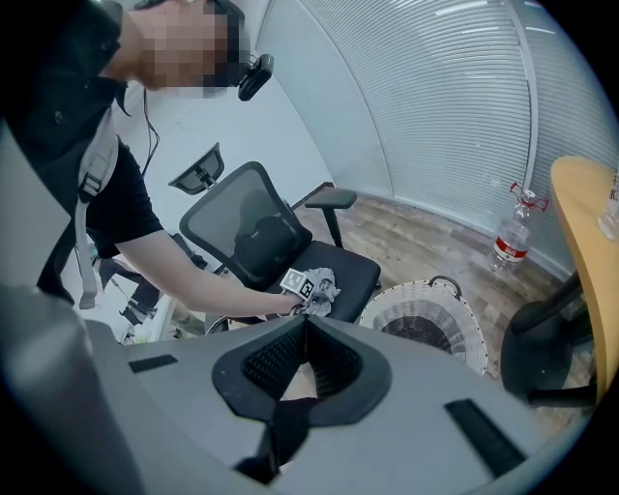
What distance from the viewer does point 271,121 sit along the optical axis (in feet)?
5.305

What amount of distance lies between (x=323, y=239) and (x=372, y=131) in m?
1.147

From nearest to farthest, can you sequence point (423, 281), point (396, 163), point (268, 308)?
point (268, 308), point (423, 281), point (396, 163)

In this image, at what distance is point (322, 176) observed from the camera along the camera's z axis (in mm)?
2277

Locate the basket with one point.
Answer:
[465, 323]

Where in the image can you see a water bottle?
[513,236]

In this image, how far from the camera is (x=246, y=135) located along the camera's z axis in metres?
1.620

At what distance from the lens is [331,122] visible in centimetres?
131.8

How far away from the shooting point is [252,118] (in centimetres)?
152.7

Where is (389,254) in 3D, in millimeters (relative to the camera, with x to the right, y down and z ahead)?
(607, 80, 1051)

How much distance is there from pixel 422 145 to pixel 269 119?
1.878 metres

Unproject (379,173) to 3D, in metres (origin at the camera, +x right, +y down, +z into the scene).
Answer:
(0.702, -0.724, 1.327)

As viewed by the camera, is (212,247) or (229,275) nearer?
(212,247)

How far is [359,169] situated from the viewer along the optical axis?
1.547 meters

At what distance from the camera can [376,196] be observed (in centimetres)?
160.4

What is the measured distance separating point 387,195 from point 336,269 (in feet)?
4.155

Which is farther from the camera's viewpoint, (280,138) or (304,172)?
(304,172)

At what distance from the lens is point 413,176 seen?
1.023 m

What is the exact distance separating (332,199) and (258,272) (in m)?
0.543
